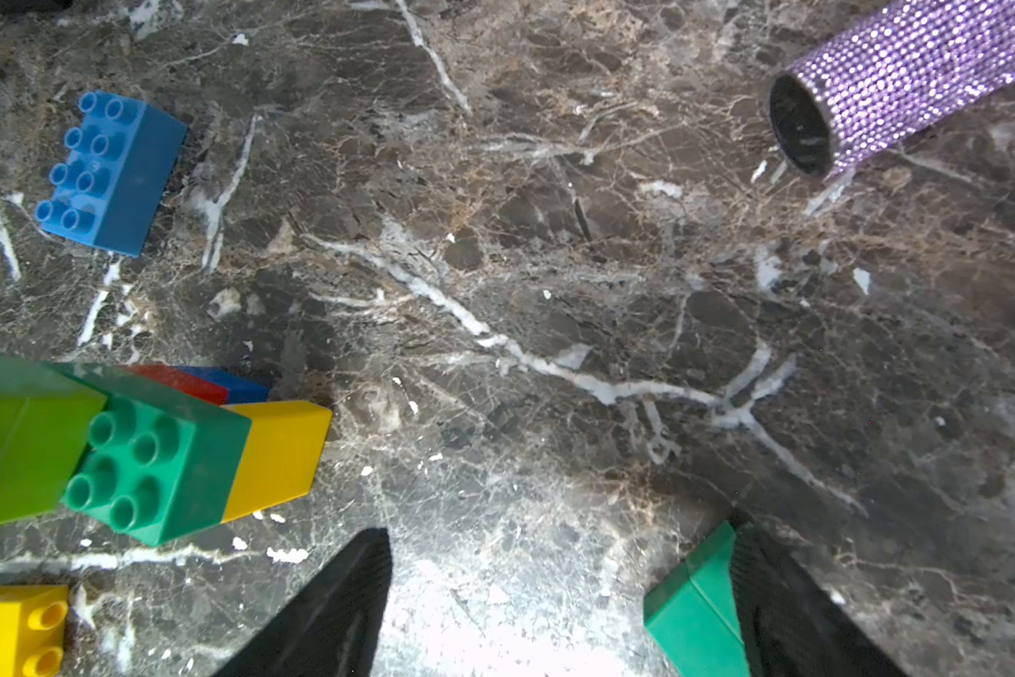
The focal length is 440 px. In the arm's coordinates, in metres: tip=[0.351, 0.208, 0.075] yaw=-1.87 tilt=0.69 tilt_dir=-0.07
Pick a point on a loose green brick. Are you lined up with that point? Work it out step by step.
Loose green brick: at (694, 613)
Going straight down, the gripper lands at: (590, 490)
Error right in the image ≈ 0.033 m
Error up in the image ≈ -0.029 m
Image right, in the arm's axes = (cos(yaw), sin(yaw)) = (cos(-1.87), sin(-1.87)) = (-0.295, -0.956)
Image up, in the arm's axes = (-sin(yaw), cos(yaw)) = (0.956, -0.295)
Move = error right · image right + error up · image up = 0.033 · (-0.295, -0.956) + (-0.029) · (0.956, -0.295) = (-0.037, -0.023) m
Goal = tip + move = (0.351, 0.208) + (-0.037, -0.023) = (0.314, 0.185) m
Length of the move = √((-0.037)² + (-0.023)²) = 0.044 m
Lined up (within 0.02 m)? 0.044 ≥ 0.02, so no
